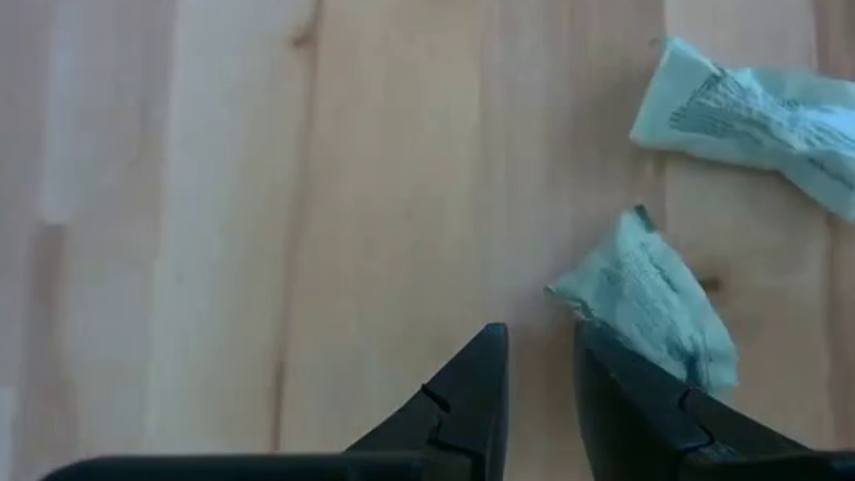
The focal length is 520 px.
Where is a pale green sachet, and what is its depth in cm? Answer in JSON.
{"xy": [629, 290], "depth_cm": 10.7}
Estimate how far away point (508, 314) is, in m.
0.120
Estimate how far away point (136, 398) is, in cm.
13.9
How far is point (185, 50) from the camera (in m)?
0.146
